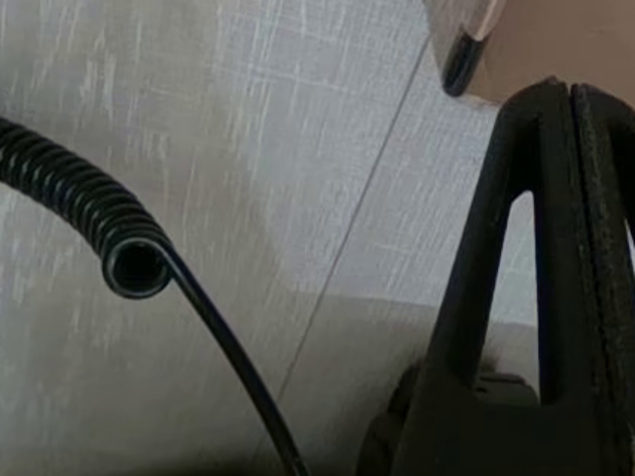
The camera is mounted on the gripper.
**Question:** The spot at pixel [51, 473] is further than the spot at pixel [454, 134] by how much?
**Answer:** Around 15.5 centimeters deeper.

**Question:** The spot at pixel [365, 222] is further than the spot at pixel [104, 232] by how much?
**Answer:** Around 10.3 centimeters deeper.

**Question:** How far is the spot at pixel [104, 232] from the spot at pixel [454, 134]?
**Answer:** Around 14.8 centimeters.

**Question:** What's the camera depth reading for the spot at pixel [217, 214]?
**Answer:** It's roughly 42.9 centimeters from the lens.

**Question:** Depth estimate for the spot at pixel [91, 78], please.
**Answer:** About 38.0 centimeters from the camera.

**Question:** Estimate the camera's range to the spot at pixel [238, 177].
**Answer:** Maybe 41.4 centimeters.

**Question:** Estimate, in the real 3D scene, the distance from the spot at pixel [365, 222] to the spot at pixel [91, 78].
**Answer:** 13.0 centimeters

